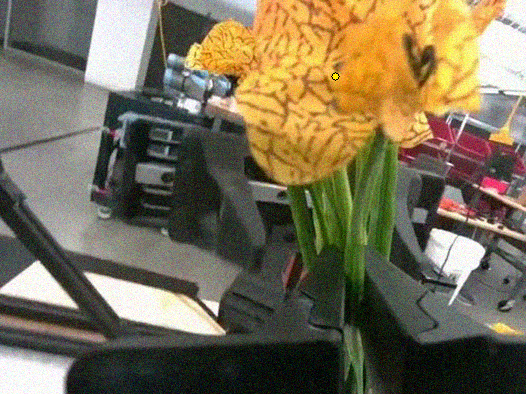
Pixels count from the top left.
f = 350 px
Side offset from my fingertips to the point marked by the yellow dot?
0.6 cm to the left.
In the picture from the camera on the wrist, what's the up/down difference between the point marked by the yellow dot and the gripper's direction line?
5.4 cm up.
